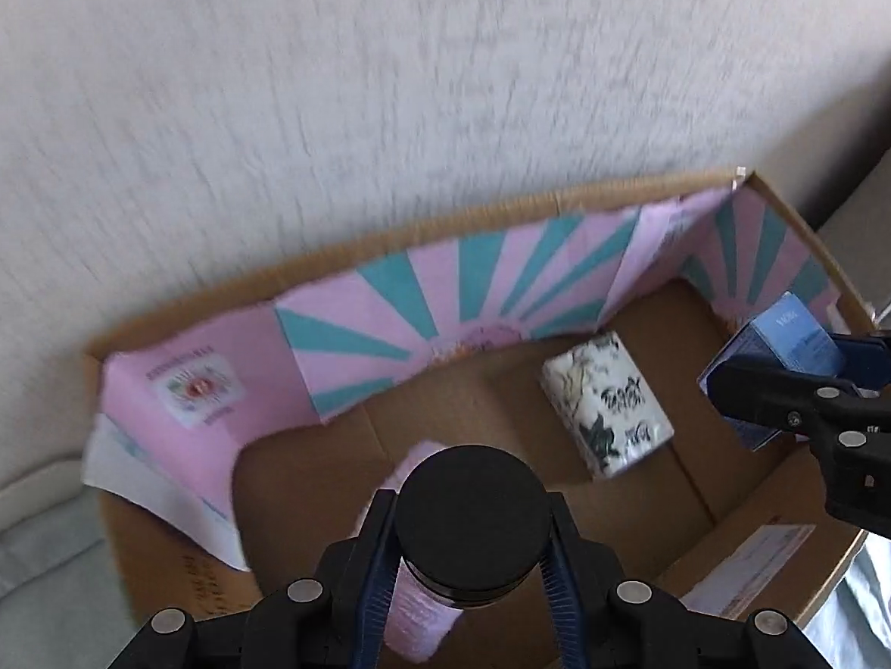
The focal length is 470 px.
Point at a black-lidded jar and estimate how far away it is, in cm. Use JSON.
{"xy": [467, 521], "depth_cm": 9.7}
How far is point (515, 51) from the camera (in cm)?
9.9
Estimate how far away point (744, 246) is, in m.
0.207
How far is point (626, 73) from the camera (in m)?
0.121
